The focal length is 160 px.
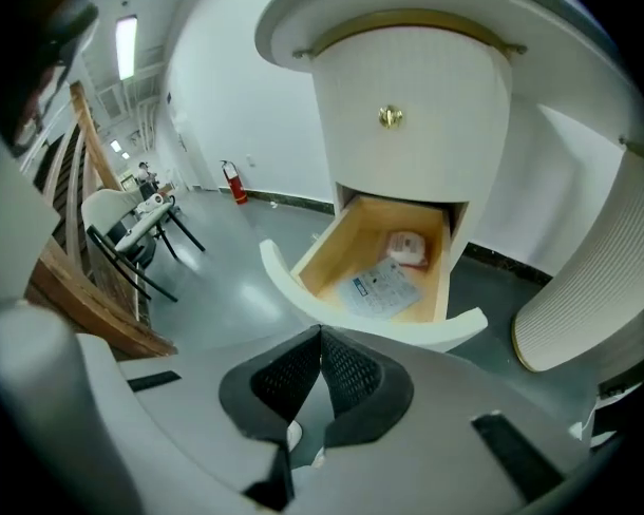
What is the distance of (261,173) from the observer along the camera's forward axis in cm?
122.5

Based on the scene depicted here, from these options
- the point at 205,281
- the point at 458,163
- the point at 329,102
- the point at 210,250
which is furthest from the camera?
the point at 210,250

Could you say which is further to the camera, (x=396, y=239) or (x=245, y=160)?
(x=245, y=160)

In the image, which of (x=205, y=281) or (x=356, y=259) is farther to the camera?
(x=205, y=281)

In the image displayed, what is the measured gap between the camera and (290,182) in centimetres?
109.5

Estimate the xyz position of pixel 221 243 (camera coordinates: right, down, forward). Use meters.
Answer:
(-0.760, -0.103, 1.088)

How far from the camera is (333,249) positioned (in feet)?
1.061

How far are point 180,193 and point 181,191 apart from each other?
11.1 cm

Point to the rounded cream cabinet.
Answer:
(408, 78)

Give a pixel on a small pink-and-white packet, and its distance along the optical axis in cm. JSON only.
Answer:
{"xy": [408, 245], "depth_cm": 34.2}

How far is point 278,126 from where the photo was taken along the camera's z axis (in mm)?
808

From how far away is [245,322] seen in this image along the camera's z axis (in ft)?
2.057

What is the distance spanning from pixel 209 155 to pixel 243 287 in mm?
1917

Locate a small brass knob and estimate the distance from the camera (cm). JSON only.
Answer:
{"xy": [392, 116], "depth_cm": 14.1}

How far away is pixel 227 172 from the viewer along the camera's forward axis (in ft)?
4.161

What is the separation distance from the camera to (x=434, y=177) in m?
0.171

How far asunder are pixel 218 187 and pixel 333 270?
2523 mm

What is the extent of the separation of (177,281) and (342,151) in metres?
1.258

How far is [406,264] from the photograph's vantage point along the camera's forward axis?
1.072 feet

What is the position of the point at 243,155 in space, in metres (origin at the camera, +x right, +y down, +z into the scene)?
(-0.711, -0.910, 1.199)

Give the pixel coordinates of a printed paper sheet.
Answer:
(382, 292)
